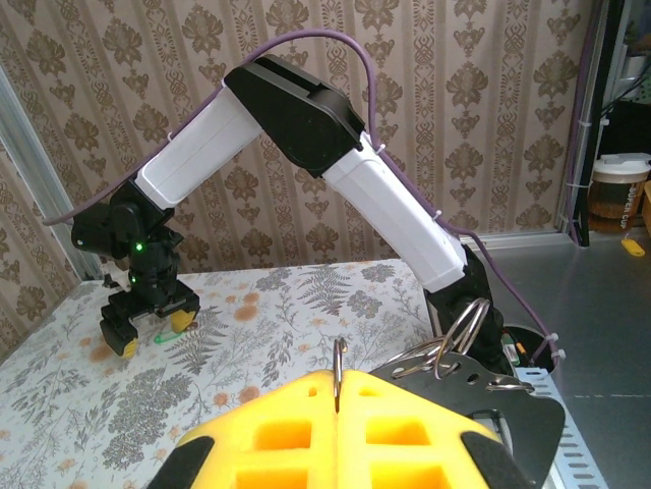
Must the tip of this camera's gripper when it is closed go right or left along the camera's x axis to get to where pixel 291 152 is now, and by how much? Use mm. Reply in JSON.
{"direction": "left", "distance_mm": 38}

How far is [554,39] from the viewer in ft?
2.006

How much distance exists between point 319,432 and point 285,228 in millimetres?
766

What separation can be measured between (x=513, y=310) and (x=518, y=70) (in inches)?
15.16

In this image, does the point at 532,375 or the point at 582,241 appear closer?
the point at 532,375

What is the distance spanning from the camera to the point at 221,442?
0.062 m

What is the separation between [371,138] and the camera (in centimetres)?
42.6

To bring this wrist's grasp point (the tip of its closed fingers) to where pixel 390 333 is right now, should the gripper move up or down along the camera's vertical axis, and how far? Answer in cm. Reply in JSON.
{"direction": "down", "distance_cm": 9.9}

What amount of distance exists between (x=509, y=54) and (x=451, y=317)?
0.442 m

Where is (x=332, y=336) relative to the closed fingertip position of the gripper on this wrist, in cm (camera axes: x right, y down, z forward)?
(0.3, 10.6, 51.7)

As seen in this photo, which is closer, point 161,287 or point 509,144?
point 161,287

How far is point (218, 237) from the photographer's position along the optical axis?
84.6 cm

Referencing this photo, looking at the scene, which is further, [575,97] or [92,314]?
[92,314]

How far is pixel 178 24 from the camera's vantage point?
0.635m

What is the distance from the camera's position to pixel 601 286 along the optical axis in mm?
625

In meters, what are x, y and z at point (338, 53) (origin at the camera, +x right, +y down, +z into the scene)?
(0.015, -0.312, 0.642)

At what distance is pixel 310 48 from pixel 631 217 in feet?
2.104

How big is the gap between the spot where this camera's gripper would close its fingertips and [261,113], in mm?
325

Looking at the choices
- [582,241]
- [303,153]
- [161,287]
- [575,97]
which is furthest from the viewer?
[582,241]

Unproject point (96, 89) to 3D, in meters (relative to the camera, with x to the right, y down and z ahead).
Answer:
(-0.414, -0.277, 0.698)

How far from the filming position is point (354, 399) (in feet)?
0.247

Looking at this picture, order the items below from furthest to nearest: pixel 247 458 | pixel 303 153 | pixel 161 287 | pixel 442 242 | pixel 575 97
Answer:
pixel 575 97, pixel 161 287, pixel 442 242, pixel 303 153, pixel 247 458

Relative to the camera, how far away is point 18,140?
2.410 feet

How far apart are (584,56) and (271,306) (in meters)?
0.648

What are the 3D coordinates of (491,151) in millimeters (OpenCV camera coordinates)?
(293, -169, 710)

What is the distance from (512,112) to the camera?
0.673m

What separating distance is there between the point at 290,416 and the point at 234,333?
602 mm
